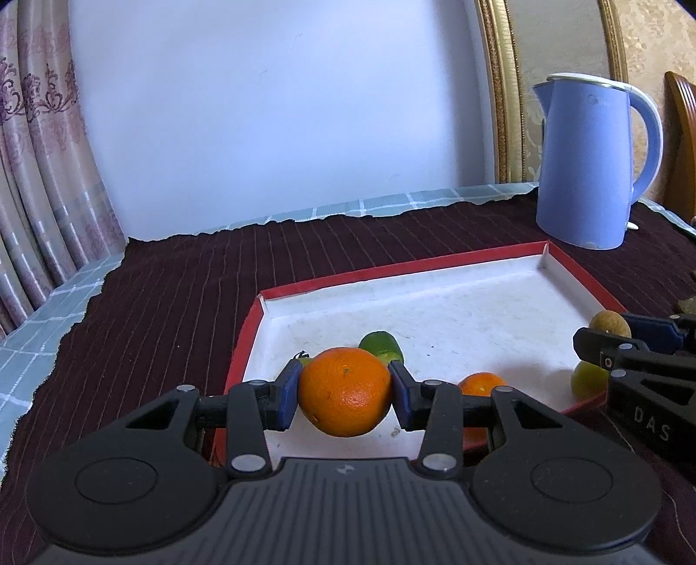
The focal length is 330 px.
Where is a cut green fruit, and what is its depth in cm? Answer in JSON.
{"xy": [380, 344], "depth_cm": 23.8}
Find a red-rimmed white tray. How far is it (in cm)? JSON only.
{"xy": [501, 310], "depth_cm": 28.2}
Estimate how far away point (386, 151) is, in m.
0.787
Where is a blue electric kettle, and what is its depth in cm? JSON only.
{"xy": [588, 191], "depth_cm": 32.3}
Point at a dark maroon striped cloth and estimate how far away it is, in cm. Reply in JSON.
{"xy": [163, 324], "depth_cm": 35.8}
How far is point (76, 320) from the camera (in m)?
0.416
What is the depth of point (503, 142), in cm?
62.6
